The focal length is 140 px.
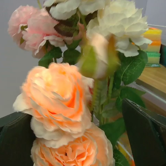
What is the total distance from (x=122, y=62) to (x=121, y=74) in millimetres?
14

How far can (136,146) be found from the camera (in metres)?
0.107

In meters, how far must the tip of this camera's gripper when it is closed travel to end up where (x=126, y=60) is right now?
0.068

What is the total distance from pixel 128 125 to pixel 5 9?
41.1 centimetres

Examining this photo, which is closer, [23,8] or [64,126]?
[64,126]

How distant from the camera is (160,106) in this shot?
1.382ft

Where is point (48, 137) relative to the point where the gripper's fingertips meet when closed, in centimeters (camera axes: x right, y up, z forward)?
(-2.5, -1.8, -5.3)

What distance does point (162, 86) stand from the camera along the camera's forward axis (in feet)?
0.660

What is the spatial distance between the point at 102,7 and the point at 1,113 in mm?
476

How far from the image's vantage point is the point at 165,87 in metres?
0.197

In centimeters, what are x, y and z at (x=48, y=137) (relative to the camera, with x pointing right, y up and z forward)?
(-2.5, -3.9, 9.6)

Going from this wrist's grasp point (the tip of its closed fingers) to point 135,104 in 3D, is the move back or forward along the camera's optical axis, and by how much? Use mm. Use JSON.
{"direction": "back", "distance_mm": 28}

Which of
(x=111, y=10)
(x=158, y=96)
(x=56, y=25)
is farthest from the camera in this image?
(x=158, y=96)

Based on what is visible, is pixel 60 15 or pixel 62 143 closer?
pixel 62 143

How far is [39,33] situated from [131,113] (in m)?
0.156

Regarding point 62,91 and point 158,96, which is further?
point 158,96

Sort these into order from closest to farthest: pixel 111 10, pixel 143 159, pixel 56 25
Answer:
pixel 143 159 < pixel 111 10 < pixel 56 25

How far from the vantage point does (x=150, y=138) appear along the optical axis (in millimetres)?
84

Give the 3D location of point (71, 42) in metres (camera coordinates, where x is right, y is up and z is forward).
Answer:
(-0.016, 0.056, 0.187)

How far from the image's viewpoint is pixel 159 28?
0.382 m

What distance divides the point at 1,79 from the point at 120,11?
0.413 m

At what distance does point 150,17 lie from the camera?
0.459 m

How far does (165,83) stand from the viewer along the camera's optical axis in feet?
0.686

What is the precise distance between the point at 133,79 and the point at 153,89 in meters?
0.070

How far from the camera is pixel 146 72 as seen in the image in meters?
0.250

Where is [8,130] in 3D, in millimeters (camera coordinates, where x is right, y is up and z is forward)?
(-42, -27, 76)

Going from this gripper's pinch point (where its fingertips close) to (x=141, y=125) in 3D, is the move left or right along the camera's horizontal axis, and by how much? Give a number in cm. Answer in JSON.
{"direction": "right", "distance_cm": 4.2}
